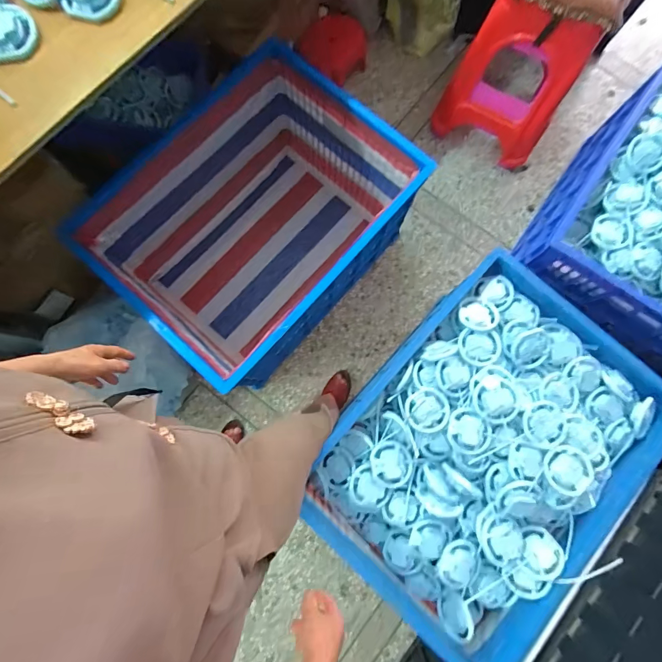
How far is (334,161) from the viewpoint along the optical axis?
127.9 centimetres

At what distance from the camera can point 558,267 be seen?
1039 mm

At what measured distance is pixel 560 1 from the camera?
0.946 m

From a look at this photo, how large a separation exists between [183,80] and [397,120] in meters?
0.848

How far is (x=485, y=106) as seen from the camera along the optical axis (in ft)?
4.409

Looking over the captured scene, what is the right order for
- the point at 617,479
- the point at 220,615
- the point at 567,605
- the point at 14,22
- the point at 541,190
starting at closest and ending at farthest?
the point at 220,615 < the point at 14,22 < the point at 567,605 < the point at 617,479 < the point at 541,190

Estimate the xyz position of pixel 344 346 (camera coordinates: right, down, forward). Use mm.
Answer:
(51, 59, 1331)

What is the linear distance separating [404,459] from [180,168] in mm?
1134

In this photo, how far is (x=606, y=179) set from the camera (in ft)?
3.491

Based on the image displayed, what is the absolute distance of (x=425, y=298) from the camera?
1370mm

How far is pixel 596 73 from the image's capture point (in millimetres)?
1628

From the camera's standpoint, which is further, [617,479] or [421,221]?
[421,221]

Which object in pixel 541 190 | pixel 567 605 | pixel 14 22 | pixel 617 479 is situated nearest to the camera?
pixel 14 22

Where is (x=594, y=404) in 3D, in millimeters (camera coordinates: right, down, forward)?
(672, 188, 902)

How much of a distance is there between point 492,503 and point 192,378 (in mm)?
1016

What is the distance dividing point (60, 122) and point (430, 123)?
1306 mm

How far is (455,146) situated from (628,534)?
1.430 meters

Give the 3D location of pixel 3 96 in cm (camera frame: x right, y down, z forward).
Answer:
(-57.4, -41.0, 62.1)

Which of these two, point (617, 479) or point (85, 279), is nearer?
point (617, 479)

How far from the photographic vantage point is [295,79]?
3.567ft

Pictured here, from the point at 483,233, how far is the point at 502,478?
0.947 m

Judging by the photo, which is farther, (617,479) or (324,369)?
(324,369)

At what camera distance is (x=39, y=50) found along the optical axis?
24.44 inches
